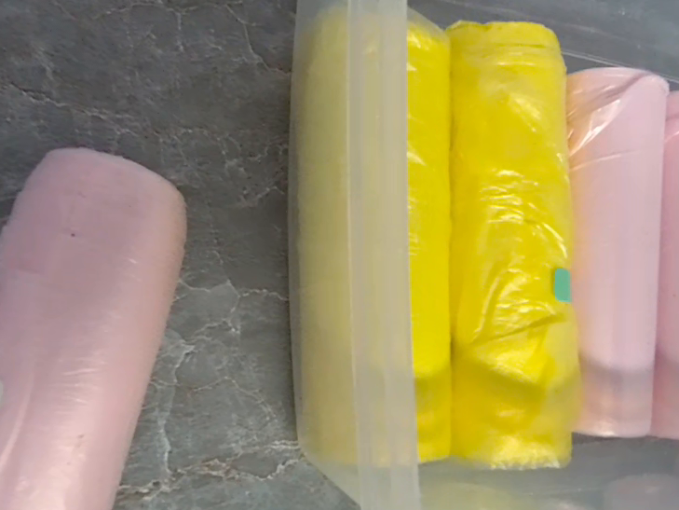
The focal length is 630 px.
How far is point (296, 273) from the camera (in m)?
0.226
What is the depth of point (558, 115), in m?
0.213
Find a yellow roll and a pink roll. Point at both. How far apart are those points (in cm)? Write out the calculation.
Yellow roll: at (512, 172), depth ≈ 20.6 cm
Pink roll: at (611, 98), depth ≈ 23.0 cm
Gap across the image ≈ 5.3 cm
Depth gap = 23.0 - 20.6 = 2.4 cm
Distance = sqrt(gap across the image^2 + depth gap^2) = sqrt(5.3^2 + 2.4^2) = 5.8 cm
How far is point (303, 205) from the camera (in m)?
0.211
